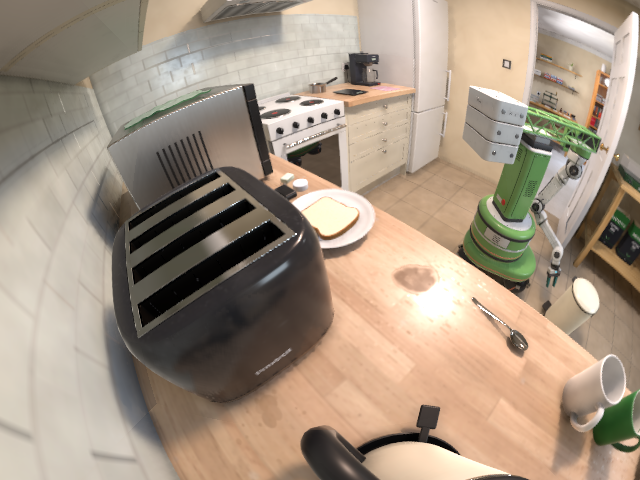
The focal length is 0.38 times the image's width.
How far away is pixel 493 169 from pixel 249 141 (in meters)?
2.572

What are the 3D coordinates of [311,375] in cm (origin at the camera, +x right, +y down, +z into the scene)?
(-1.2, 19.2, 30.5)

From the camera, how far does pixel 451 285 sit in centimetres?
38.1

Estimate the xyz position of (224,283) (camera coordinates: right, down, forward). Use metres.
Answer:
(-0.084, 0.038, 0.198)

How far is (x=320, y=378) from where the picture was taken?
0.301 m

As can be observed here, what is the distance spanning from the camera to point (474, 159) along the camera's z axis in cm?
219.2

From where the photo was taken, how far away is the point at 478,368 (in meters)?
0.270

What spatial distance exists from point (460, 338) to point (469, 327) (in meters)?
0.027

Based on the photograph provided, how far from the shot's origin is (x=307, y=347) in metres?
0.314

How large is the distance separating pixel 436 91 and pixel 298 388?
2.525 meters

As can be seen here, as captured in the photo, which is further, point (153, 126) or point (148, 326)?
point (153, 126)

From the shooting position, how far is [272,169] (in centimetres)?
68.6

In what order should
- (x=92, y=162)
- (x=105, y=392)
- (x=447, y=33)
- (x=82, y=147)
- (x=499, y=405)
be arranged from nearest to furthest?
(x=105, y=392) → (x=499, y=405) → (x=82, y=147) → (x=92, y=162) → (x=447, y=33)

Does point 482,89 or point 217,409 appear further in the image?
point 482,89

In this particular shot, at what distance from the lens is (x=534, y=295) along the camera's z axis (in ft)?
3.886

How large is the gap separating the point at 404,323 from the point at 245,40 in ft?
6.070

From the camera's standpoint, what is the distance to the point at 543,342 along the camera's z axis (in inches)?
10.33

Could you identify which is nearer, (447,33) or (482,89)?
(482,89)

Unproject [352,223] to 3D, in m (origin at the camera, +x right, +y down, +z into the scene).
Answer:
(0.067, -0.034, 0.495)

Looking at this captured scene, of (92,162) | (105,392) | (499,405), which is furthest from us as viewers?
(92,162)

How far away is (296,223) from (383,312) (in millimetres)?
218

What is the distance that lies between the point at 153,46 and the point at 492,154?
6.162ft

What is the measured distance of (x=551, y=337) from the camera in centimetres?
26.2
